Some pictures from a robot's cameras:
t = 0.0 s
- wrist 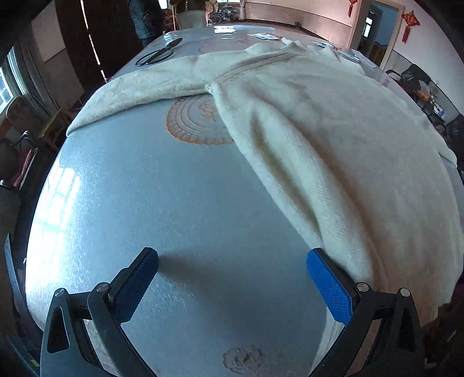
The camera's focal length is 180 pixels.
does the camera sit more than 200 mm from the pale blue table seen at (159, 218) No.
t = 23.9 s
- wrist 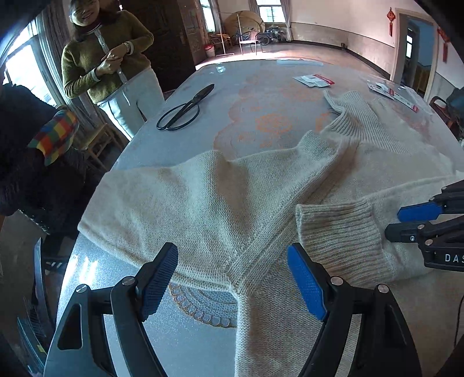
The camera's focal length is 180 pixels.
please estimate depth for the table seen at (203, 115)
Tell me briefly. Somewhere near 307 mm.
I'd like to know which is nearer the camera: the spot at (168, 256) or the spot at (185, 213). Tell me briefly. The spot at (168, 256) is in front.
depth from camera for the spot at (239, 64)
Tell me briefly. Close to 499 mm.
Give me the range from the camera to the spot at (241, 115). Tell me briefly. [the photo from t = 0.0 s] Approximately 164 mm.
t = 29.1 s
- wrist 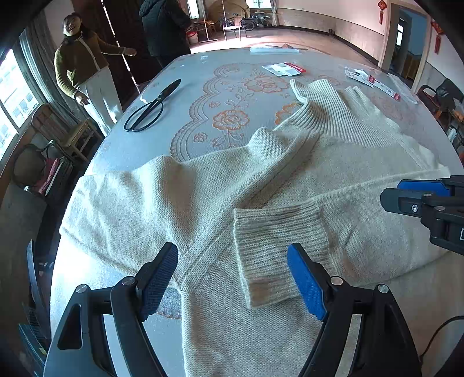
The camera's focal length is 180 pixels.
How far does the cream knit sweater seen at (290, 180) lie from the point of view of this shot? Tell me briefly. Somewhere near 185 mm.
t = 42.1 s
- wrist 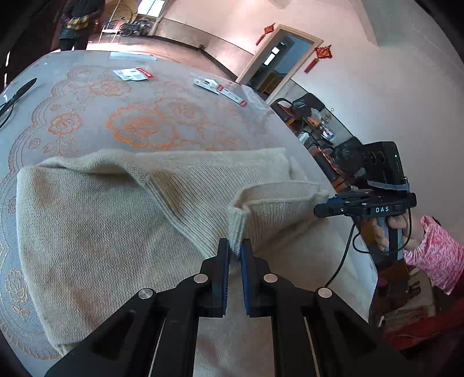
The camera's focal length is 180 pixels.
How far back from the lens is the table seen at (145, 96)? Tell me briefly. The depth is 275 mm.
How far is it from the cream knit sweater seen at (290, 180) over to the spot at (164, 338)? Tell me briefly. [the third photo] Estimated: 214 mm.
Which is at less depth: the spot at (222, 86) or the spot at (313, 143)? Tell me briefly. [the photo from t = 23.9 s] I'd say the spot at (313, 143).
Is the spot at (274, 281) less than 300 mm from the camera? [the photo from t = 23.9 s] Yes.
